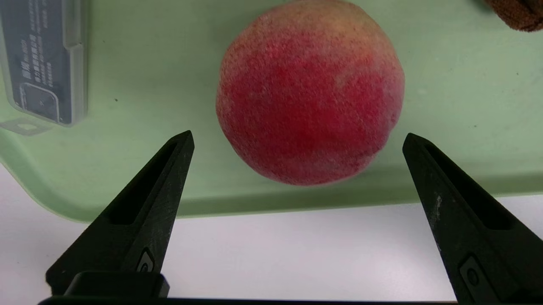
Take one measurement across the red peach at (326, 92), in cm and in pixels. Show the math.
True size: about 6.4 cm
Opposite edges: (217, 92), (404, 92)
Size in the image = 404 - 217 = 187 px
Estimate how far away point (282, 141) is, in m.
0.09
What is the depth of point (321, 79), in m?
0.08
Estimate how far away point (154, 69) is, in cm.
14.9
